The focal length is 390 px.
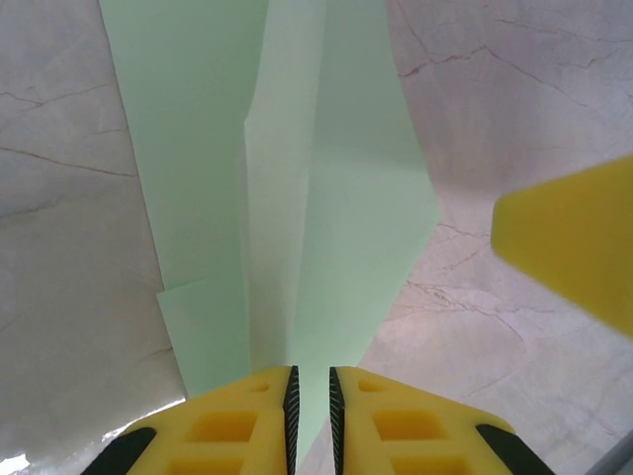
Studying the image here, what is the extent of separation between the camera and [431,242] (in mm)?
161

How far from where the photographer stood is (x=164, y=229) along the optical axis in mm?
108

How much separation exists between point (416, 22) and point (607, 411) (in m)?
0.268

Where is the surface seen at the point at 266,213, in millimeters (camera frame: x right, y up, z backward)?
(-14, 8, -121)

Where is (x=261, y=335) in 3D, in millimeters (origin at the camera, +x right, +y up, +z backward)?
(-15, -31, -122)

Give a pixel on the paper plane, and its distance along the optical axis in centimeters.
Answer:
(298, 198), 12.6 centimeters

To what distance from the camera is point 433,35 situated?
0.509 feet

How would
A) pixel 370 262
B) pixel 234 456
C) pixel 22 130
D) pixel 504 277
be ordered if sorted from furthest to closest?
pixel 504 277 → pixel 370 262 → pixel 22 130 → pixel 234 456

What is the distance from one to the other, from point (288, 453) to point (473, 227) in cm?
13.3

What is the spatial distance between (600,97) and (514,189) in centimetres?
9.9

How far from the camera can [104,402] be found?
103 millimetres

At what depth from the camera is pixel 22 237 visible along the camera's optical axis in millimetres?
92

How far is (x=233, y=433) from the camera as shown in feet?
0.230

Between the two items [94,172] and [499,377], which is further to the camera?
[499,377]

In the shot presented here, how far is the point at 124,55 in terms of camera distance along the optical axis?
10.1 cm

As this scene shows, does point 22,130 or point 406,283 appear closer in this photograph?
point 22,130

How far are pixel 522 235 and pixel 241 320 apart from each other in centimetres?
8.1

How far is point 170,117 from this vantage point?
107 mm
